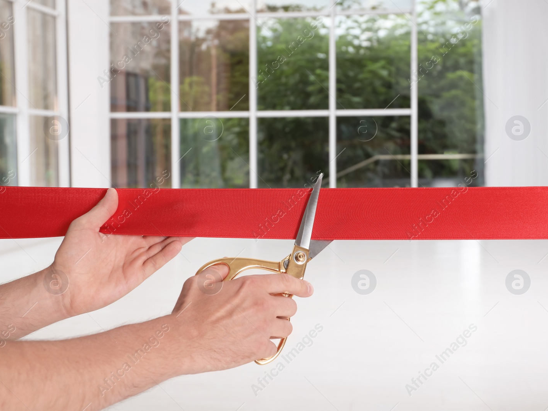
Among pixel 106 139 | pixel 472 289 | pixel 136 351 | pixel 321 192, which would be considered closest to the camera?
pixel 136 351

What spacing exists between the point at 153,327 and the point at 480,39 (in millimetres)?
6502

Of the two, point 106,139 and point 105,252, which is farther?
point 106,139

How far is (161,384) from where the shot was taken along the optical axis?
133 centimetres

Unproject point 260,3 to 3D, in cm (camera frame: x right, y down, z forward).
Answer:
(-17, -256, 623)

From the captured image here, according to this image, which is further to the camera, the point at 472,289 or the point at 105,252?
the point at 472,289

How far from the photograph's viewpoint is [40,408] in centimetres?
65

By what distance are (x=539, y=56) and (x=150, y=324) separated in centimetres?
598

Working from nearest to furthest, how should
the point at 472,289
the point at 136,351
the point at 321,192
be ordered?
the point at 136,351 < the point at 321,192 < the point at 472,289

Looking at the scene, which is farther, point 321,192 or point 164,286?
point 164,286

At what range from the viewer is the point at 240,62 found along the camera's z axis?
20.8 feet

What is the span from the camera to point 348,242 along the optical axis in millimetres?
4413

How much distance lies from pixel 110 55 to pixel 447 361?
589 cm

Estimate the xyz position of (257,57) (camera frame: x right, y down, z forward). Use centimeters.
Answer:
(-21, -188, 628)

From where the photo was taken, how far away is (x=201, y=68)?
21.1 ft

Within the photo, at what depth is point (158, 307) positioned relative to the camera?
216cm

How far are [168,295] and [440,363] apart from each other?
1.36 meters

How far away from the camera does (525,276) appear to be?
2703mm

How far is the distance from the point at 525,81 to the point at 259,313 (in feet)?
19.2

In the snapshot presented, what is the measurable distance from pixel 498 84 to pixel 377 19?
1674mm

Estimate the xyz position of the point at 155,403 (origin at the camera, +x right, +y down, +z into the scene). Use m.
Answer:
(-0.30, 0.50, 1.25)

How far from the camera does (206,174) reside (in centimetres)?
646

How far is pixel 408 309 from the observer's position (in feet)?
6.63
